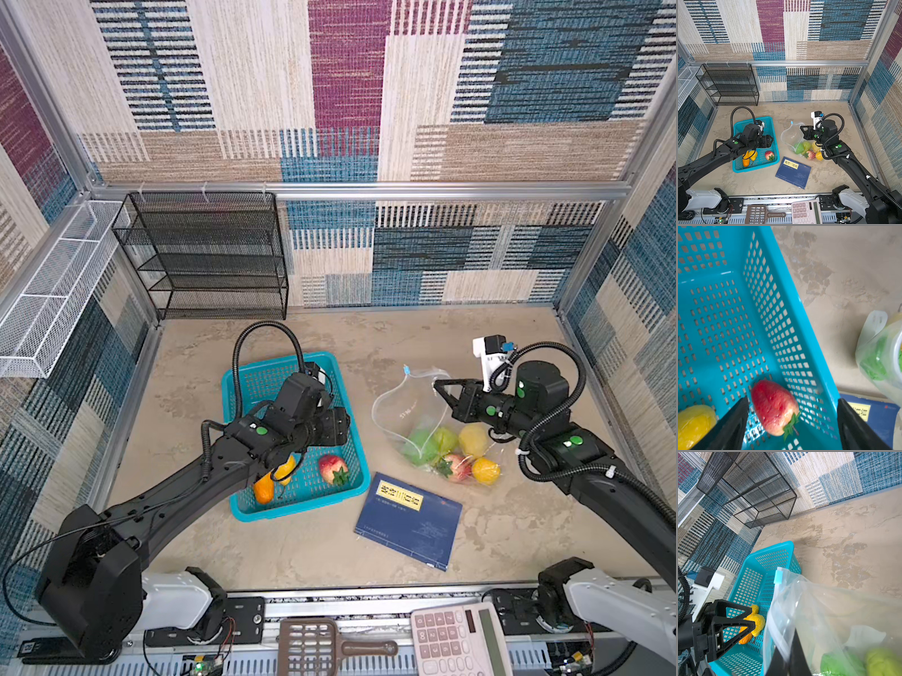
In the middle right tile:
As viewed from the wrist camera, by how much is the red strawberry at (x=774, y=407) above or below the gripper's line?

down 73 millimeters

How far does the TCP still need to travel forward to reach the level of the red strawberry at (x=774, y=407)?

~50 millimeters

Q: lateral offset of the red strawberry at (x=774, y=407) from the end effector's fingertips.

left 23 millimeters

